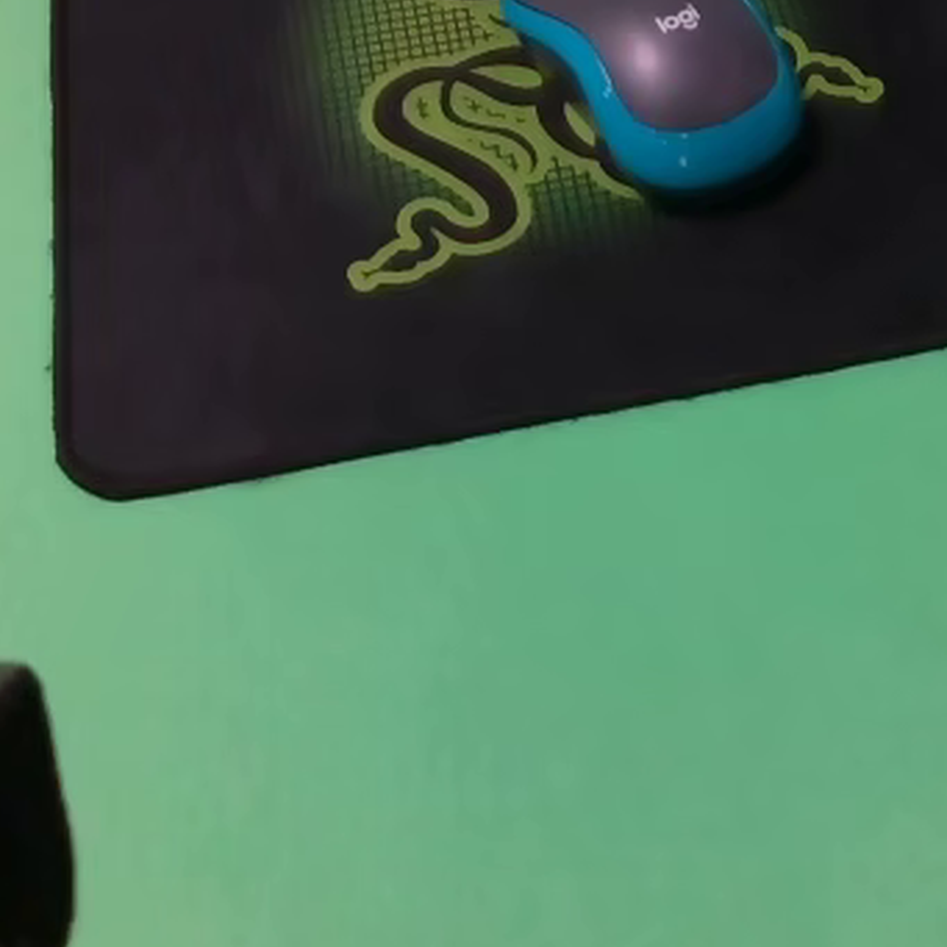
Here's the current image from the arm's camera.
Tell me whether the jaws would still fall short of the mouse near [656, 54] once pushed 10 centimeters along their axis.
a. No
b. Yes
b

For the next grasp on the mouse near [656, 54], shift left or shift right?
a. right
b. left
b

